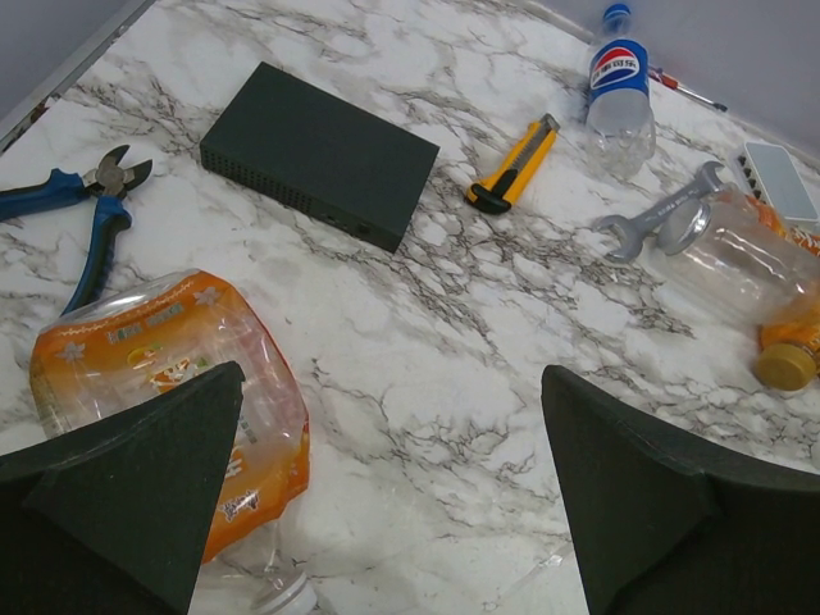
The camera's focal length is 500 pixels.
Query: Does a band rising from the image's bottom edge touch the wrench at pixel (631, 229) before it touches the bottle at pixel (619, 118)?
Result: yes
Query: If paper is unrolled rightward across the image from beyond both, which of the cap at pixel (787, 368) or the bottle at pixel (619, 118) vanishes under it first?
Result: the bottle
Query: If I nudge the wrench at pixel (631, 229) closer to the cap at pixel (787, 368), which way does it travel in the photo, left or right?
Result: right
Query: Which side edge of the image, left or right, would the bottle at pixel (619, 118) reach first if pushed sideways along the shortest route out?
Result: right
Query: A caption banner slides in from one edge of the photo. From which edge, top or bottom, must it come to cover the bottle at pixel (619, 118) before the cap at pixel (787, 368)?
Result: top
